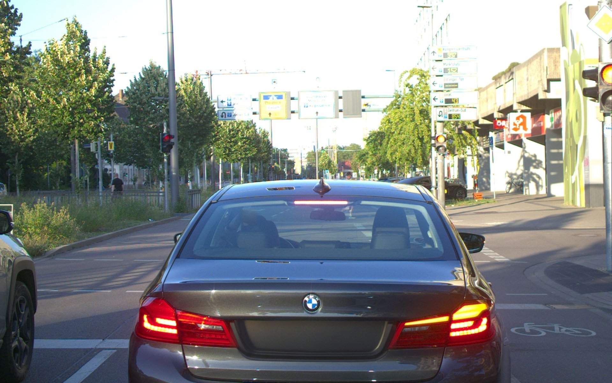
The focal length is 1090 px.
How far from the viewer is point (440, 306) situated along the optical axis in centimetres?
455

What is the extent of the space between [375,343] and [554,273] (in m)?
12.8

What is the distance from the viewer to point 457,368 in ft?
14.9

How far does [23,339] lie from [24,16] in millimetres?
20150

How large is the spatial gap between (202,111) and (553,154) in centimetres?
2017

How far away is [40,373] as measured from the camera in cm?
852

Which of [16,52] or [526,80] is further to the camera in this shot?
[526,80]

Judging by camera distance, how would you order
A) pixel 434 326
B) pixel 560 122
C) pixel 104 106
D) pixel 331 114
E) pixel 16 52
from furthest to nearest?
pixel 331 114
pixel 560 122
pixel 104 106
pixel 16 52
pixel 434 326

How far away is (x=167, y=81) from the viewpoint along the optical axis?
52.2 m

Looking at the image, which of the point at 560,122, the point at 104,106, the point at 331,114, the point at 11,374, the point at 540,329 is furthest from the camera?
the point at 331,114

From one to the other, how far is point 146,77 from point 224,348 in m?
48.2

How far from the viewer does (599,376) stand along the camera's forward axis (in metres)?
8.42

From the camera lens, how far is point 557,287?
15028 mm

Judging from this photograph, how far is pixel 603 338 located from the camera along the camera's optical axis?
1029 cm

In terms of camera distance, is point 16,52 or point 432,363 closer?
point 432,363

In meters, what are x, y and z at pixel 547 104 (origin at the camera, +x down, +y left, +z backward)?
(-4.16, -12.30, -55.14)

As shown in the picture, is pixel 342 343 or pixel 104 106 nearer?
pixel 342 343

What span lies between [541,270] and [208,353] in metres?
13.5

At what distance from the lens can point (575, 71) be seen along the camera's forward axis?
44.8 m

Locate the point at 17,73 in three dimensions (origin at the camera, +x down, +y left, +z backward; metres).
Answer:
(-2.65, 6.73, -25.66)

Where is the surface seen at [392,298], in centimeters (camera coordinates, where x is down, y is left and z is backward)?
(46, -37, -455)

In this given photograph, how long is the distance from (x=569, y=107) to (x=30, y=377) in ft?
155

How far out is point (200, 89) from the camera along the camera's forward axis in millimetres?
62317
